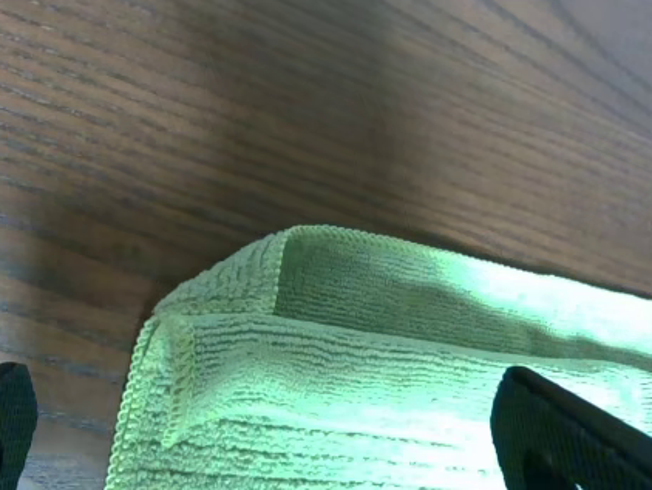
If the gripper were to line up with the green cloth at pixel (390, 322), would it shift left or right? right
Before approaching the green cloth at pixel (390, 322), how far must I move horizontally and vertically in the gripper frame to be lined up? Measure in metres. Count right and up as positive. [0.047, -0.041]
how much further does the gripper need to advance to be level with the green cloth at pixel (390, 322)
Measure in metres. 0.072
